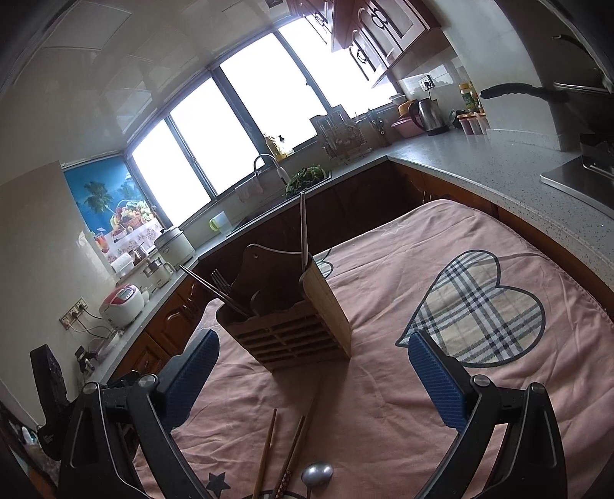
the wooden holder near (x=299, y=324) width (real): 19 cm
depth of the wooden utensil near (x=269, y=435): 24 cm
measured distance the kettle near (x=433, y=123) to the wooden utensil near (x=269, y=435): 149 cm
